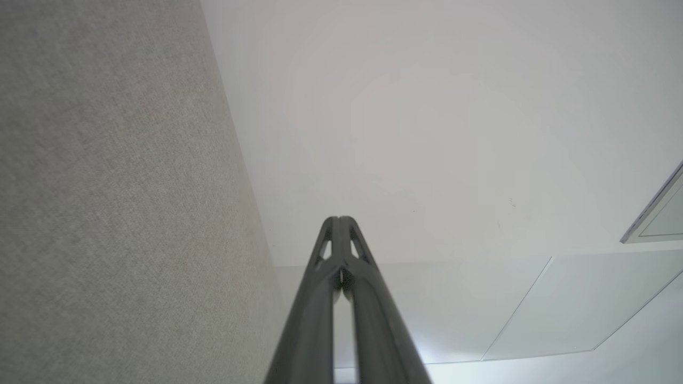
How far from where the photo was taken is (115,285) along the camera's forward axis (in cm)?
16.5

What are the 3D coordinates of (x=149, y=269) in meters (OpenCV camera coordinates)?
(-0.145, 0.065, 0.195)

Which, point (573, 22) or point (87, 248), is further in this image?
point (573, 22)

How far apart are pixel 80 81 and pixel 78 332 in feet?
0.473

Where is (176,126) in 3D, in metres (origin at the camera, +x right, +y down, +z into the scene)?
(-0.150, -0.053, 0.236)

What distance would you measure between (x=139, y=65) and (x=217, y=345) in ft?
0.965

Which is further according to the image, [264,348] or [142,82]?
[264,348]

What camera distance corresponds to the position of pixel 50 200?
128 millimetres

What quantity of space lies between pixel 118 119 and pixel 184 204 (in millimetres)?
95

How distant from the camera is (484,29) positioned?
435 millimetres

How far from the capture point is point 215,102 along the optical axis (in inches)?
12.84

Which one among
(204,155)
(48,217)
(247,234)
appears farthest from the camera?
(247,234)

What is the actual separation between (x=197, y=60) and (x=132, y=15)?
0.097 metres

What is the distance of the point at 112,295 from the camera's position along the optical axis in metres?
0.162

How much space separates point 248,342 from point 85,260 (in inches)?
12.44

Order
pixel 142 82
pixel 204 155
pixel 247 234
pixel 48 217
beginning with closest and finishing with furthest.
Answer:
pixel 48 217 < pixel 142 82 < pixel 204 155 < pixel 247 234

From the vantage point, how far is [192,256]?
25.1cm

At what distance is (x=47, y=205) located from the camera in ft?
0.415

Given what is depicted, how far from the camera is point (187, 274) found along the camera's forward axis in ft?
0.789

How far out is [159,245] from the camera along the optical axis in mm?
206

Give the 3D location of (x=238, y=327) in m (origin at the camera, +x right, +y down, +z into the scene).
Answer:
(-0.139, 0.197, 0.355)

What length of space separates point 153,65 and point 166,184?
0.099 meters
